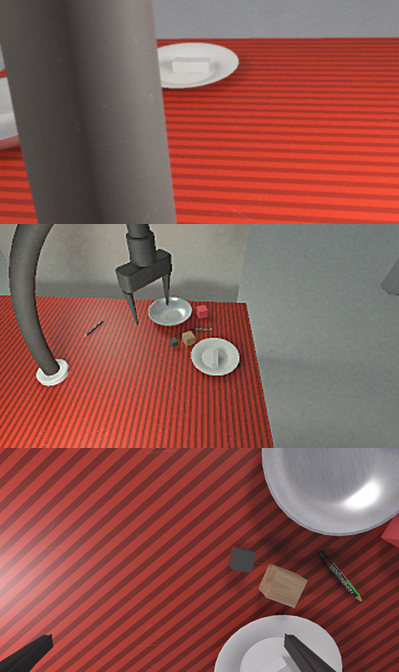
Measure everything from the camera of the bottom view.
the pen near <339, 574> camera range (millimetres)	305
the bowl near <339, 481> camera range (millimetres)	288
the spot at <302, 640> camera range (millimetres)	320
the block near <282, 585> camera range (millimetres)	277
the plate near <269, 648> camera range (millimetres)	324
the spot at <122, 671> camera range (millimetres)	327
